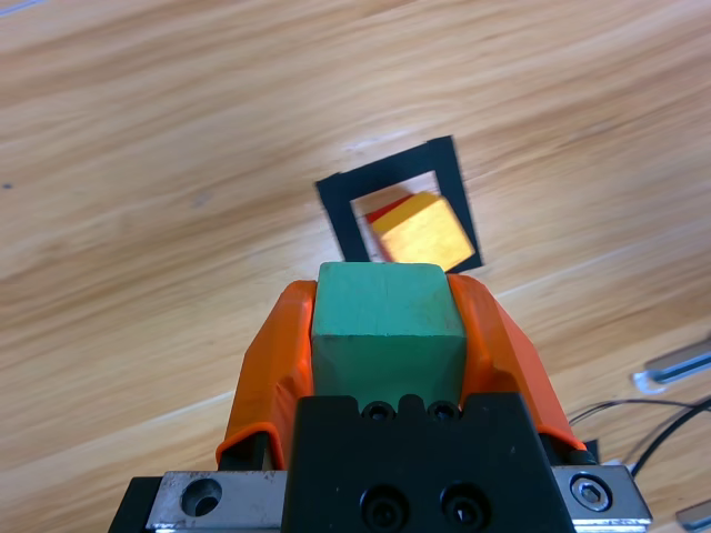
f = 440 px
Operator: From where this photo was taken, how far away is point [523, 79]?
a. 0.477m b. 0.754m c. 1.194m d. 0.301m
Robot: d
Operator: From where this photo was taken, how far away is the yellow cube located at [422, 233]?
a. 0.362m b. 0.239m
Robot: b
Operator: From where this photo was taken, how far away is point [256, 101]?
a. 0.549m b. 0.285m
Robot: b
